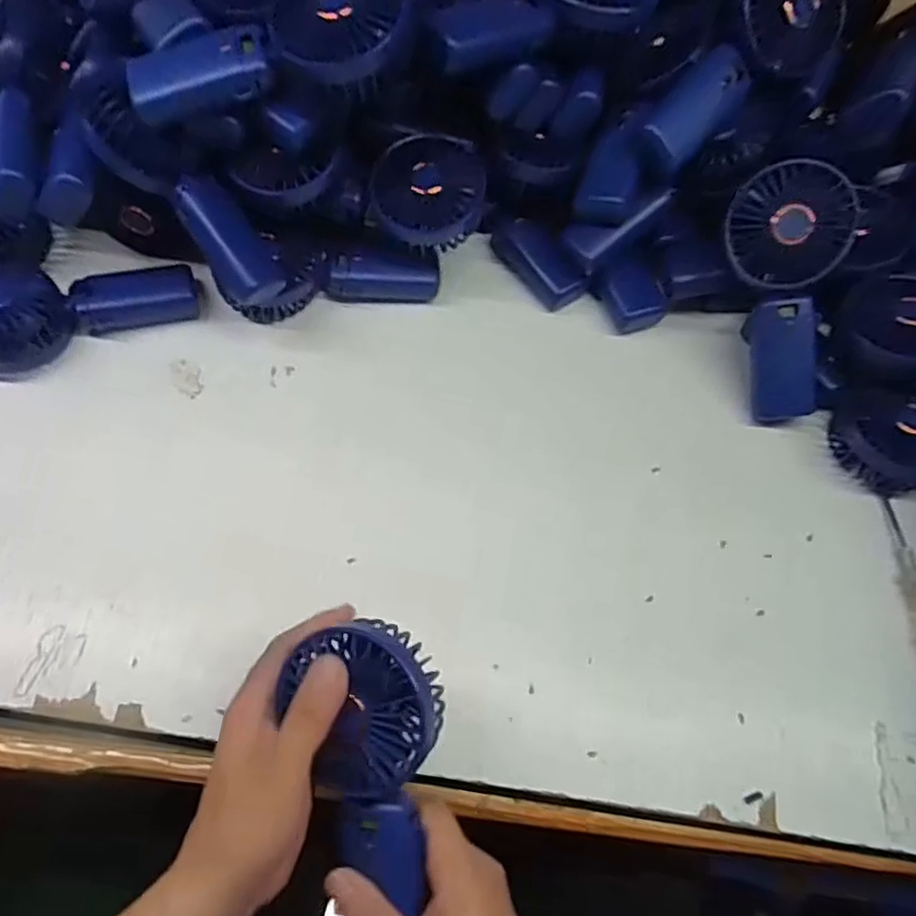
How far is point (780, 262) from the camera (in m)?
0.472
